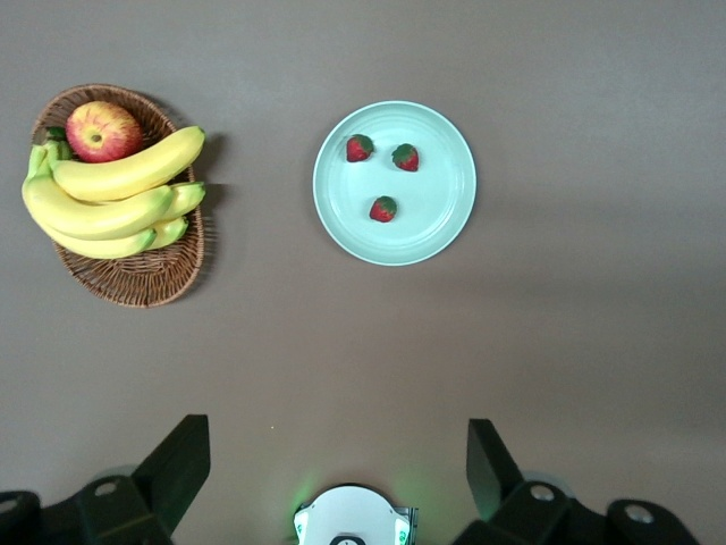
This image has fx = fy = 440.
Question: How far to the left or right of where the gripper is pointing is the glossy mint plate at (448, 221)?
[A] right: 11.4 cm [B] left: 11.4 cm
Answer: A

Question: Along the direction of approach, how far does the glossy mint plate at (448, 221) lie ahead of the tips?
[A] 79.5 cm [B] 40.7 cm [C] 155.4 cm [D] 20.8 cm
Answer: B

